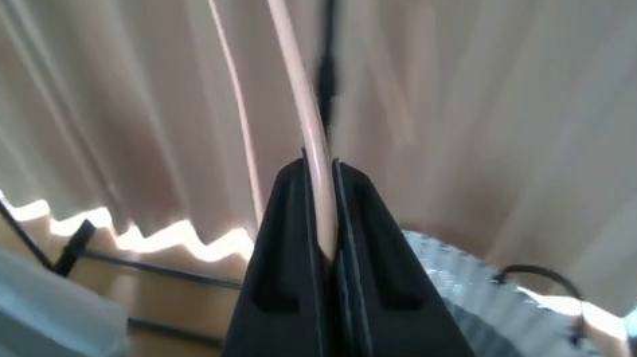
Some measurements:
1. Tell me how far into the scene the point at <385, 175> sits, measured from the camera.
40.6 in
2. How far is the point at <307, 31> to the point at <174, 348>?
32.1 in
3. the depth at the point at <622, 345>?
43.8 in
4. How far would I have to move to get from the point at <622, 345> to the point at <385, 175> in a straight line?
29.2 in
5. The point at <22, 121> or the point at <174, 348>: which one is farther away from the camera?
the point at <174, 348>
